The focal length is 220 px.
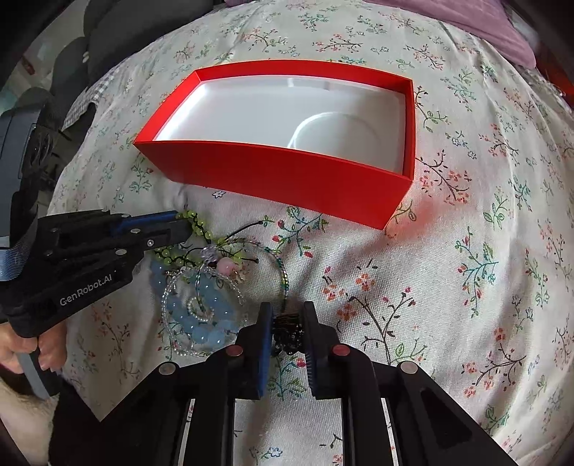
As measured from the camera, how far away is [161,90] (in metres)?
0.217

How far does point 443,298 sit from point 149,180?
25.7 centimetres

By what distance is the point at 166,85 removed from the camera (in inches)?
8.56

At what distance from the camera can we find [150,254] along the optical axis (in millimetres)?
156

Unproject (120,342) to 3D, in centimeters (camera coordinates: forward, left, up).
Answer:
(14.0, 14.6, -7.9)

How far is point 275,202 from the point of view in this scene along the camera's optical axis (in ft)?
0.475

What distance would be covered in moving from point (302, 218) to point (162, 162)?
0.113 m

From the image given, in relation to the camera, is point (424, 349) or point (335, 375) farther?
point (424, 349)

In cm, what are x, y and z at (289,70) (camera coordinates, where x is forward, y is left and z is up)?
(12.3, -0.1, 13.4)

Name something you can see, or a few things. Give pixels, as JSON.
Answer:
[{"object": "light blue bead bracelet", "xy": [204, 322]}, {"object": "dark chair", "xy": [107, 32]}, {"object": "thin teal bead strand", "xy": [283, 272]}, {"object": "mauve pillow", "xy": [502, 28]}]

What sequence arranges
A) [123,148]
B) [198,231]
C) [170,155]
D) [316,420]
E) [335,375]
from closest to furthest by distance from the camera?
[335,375]
[316,420]
[170,155]
[198,231]
[123,148]

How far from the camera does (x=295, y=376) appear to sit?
114 mm

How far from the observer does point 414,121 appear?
8.4 centimetres

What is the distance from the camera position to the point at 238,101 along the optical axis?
13.4 cm

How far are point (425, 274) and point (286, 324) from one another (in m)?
0.087

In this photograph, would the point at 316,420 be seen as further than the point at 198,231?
No

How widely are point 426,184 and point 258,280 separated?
13.5 centimetres

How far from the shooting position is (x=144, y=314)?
14.4cm
